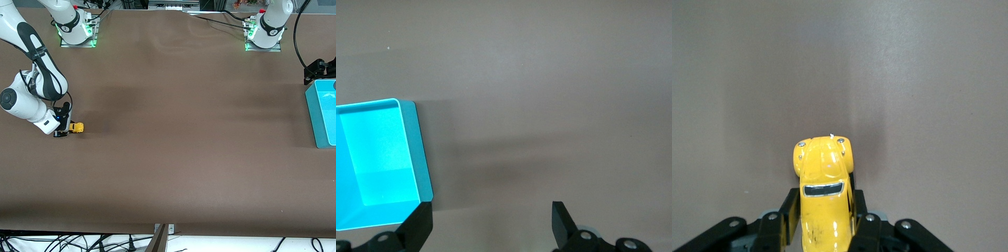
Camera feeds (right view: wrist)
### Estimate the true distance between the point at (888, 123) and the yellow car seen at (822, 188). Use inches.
Just about 3.1 in.

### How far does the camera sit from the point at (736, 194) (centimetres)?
Estimated at 18.1 cm.

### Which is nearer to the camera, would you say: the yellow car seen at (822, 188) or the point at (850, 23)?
The yellow car seen at (822, 188) is closer to the camera.

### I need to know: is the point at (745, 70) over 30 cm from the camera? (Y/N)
N

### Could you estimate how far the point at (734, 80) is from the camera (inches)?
About 7.3 in from the camera.

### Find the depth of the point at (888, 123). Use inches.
Close to 7.0 in.

